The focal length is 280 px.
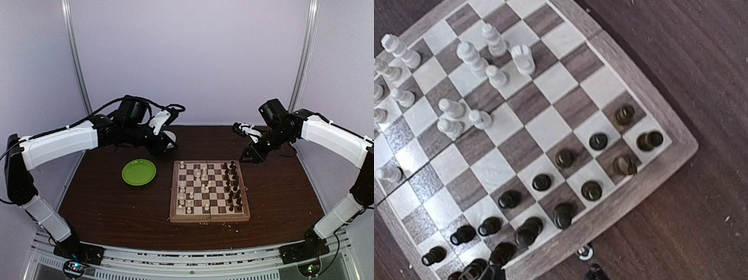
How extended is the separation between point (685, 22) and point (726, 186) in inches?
7.18

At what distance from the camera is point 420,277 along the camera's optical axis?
23.2 cm

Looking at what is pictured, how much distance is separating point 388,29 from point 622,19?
0.28 m

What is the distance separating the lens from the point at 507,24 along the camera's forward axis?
0.26m

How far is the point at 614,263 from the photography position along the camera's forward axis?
0.25 meters

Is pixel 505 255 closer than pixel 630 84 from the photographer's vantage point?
Yes

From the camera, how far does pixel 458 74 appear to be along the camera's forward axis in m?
0.26

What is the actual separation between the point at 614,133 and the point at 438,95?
0.17 metres

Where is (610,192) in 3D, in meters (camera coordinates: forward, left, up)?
(0.238, -0.042, -0.045)

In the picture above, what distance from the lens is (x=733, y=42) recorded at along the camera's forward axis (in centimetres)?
27.6

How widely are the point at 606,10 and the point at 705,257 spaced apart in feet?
0.92

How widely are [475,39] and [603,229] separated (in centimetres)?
21.4

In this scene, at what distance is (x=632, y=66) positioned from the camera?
25.0cm

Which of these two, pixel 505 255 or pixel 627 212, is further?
pixel 627 212

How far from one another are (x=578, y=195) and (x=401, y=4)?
31.9 centimetres

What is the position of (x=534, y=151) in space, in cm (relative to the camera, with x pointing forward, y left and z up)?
(24.4, 2.3, -1.0)

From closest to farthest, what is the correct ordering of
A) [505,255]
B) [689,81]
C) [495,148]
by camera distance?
[505,255] < [495,148] < [689,81]

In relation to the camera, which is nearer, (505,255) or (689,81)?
(505,255)

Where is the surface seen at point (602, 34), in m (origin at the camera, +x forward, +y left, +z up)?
(0.254, -0.041, 0.099)

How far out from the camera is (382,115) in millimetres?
251

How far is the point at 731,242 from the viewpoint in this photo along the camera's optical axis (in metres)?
0.25

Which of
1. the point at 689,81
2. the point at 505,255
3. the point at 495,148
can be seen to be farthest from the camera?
the point at 689,81

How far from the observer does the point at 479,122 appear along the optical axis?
0.23m
